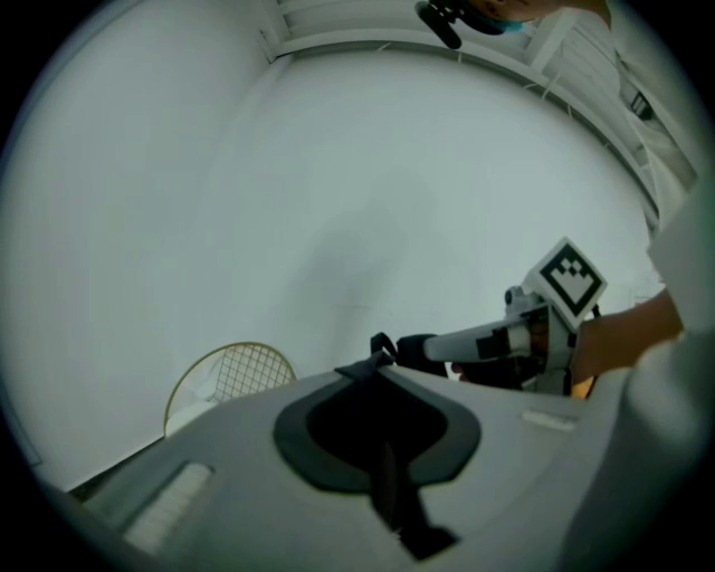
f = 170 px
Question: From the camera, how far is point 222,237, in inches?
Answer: 23.8

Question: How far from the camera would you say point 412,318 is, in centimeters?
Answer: 54.7

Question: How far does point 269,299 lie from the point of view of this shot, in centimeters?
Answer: 58.5

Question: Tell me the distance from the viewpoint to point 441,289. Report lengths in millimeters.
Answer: 542

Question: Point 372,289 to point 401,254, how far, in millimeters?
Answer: 157

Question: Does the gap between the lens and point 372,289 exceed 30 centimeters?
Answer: Yep

